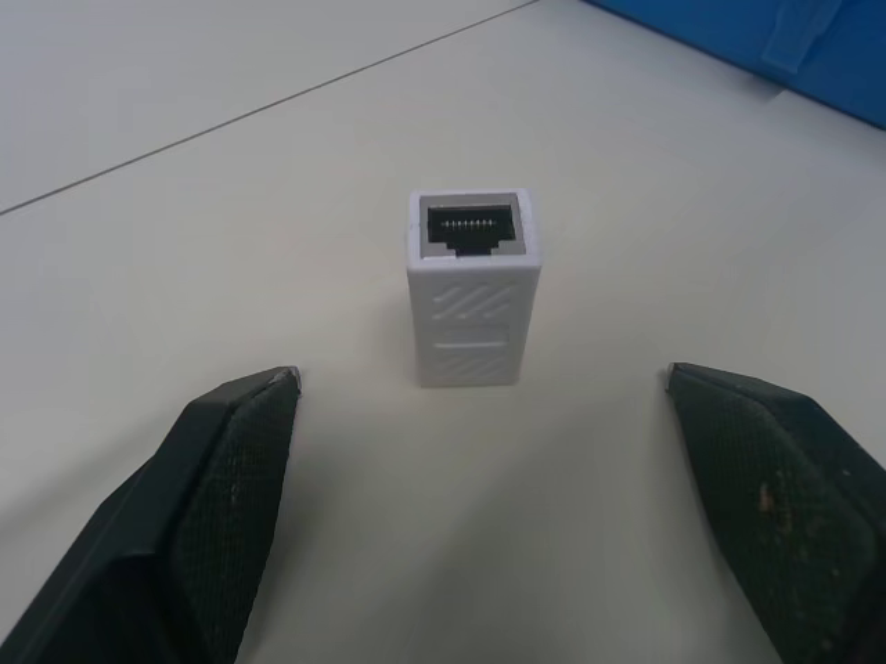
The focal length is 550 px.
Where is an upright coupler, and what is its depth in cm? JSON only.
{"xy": [471, 289], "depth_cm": 9.0}
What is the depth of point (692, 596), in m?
0.09
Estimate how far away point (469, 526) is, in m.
0.09
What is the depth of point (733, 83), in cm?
18.4
